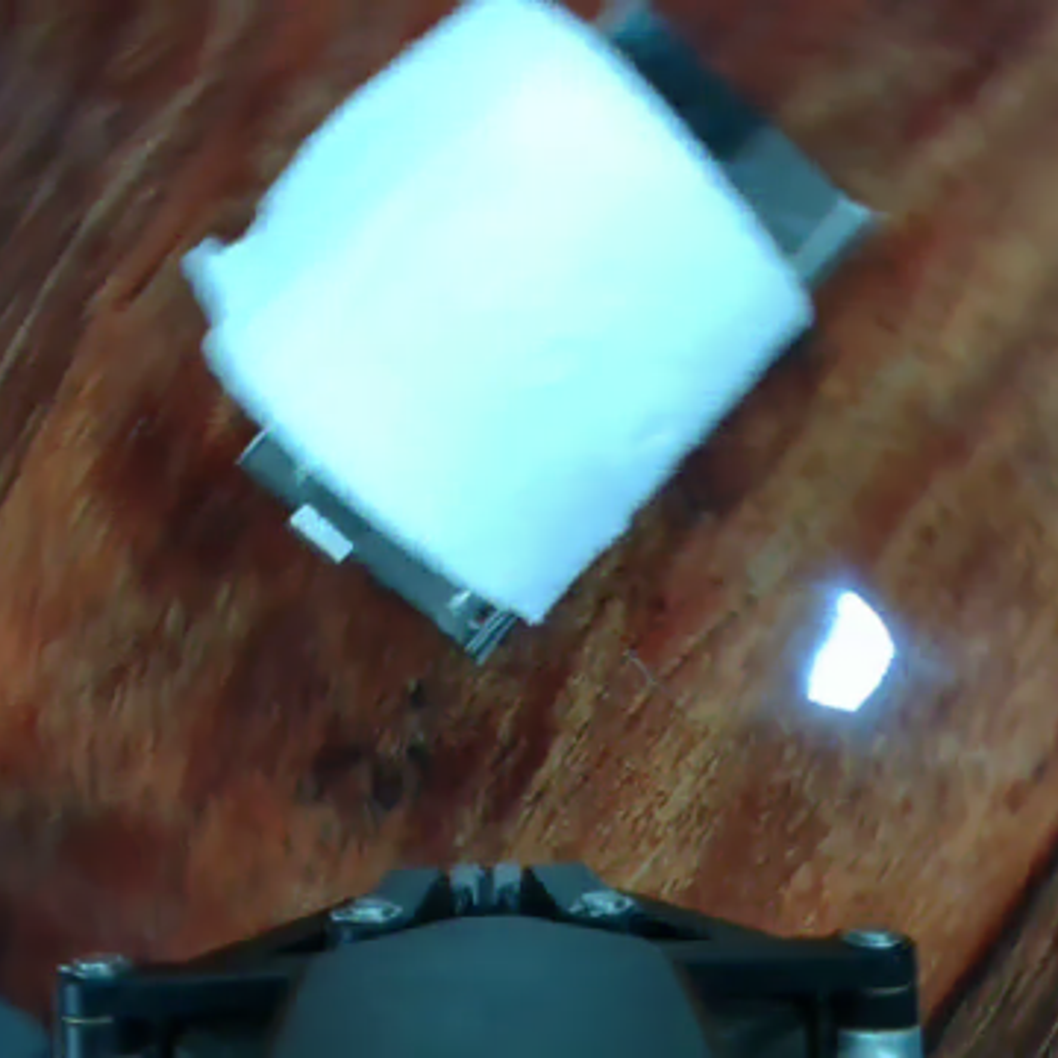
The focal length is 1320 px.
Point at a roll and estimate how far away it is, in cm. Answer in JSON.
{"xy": [501, 295], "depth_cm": 30.2}
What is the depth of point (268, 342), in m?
0.315
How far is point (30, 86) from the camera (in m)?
0.424
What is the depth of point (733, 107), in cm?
40.5
